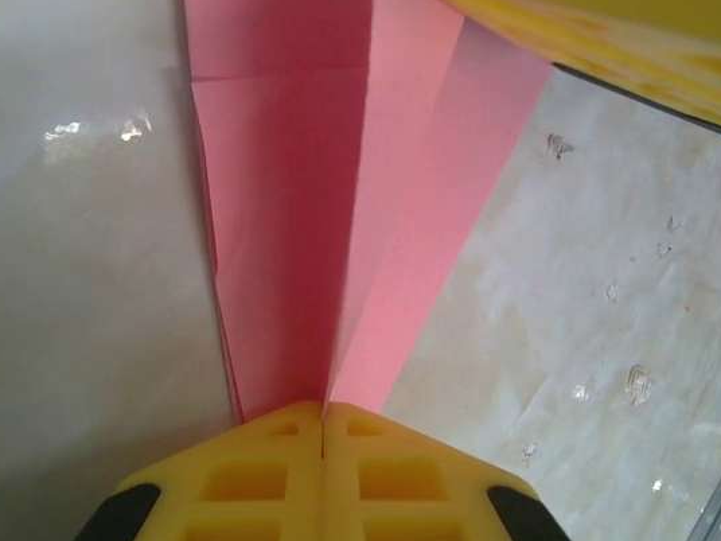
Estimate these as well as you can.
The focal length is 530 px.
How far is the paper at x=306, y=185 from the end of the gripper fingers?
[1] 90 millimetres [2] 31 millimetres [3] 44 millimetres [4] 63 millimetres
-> 3
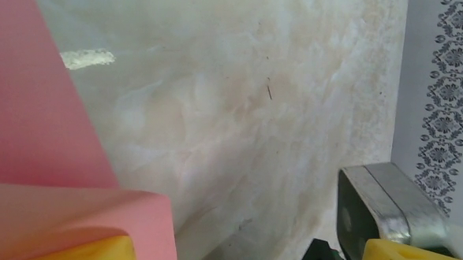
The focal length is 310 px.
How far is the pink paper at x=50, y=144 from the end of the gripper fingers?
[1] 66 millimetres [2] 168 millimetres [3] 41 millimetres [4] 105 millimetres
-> 1
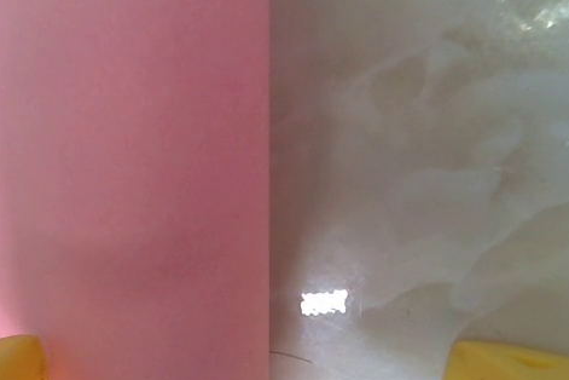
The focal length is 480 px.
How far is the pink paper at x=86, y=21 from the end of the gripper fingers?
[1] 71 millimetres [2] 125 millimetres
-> 1
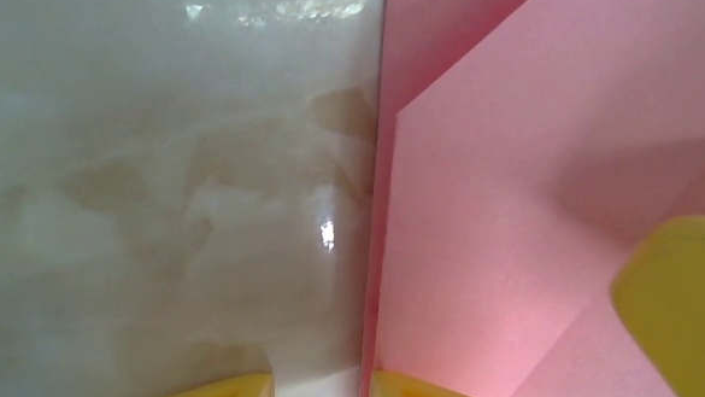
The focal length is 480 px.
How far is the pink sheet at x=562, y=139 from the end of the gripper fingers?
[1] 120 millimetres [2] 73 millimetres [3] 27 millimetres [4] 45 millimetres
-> 2
